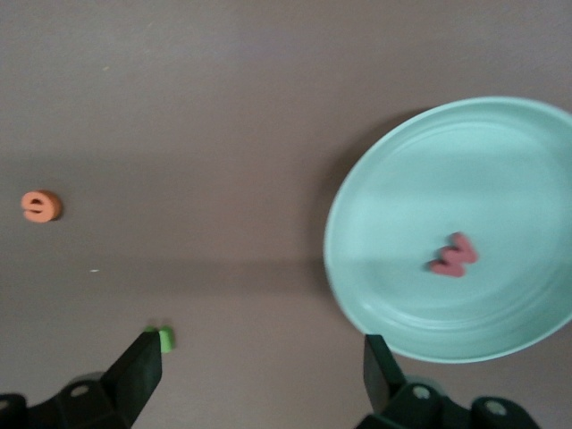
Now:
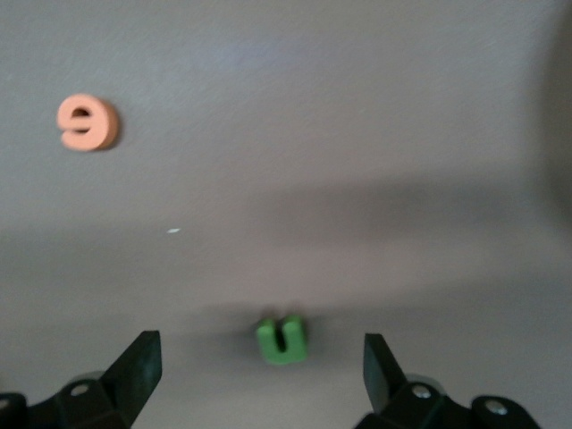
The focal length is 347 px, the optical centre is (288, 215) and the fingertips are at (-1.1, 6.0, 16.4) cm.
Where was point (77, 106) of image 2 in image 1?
[33, 198]
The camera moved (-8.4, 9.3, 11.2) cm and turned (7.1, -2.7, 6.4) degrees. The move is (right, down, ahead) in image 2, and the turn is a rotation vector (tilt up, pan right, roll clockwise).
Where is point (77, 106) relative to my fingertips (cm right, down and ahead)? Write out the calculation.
In image 1: (33, 198)
Lens distortion: small
With the camera's turn undone = (33, 198) rotated by (-7.1, 2.7, -6.4) degrees = (58, 268)
Disparity in y = 268 − 106 = 162 px
Pixels from centre = 268 − 215 = 53 px
Depth = (focal length × move down − pixels from centre × move ahead) / disparity = (347 × 9.3 − 53 × 11.2) / 162 = (3227.1 − 593.6) / 162 = 2633.5 / 162 = 16.3 cm
Right of the camera = (x − centre x) × depth / focal length = (77 − 288) × 16.3 / 347 = -9.9 cm
Down from the camera = (y − centre y) × depth / focal length = (106 − 215) × 16.3 / 347 = -5.1 cm
Offset = (right, down, depth) − fingertips = (-9.9, -5.1, 16.3) − (-1.1, 6.0, 16.4) = (-8.8, -11.1, -0.1) cm
Would closing now pinch that exact spot? no
